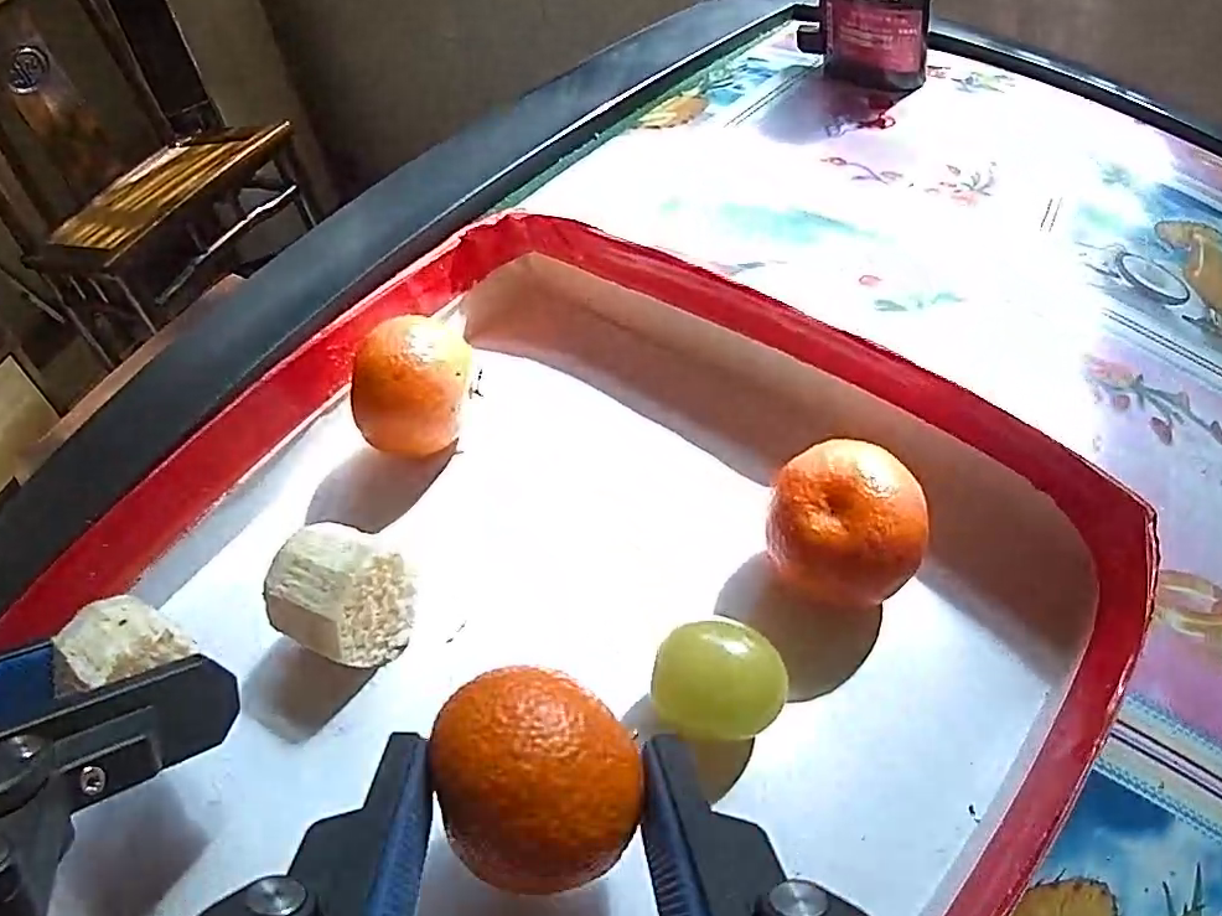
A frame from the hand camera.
Question: Starting at the small dark bottle at (873, 31) in the picture, which horizontal direction leads toward the orange at (536, 770), right or left?
Answer: Left

Question: If detections are sorted by top-left-origin y in ascending order, which comes first, the small dark bottle at (873, 31) or the orange at (536, 770)?
Answer: The small dark bottle

Question: Would it be a mistake to describe the orange at (536, 770) as being to the left of the small dark bottle at (873, 31) in this photo?
Answer: No

Question: Suppose the orange at (536, 770) and the small dark bottle at (873, 31) traded spots. Would the orange at (536, 770) then be farther from the camera than the small dark bottle at (873, 31)?
Answer: Yes

Question: Suppose a leash fixed at the camera lets a toy go as far as the orange at (536, 770) at most. Could the toy get to the small dark bottle at (873, 31)?
Answer: No

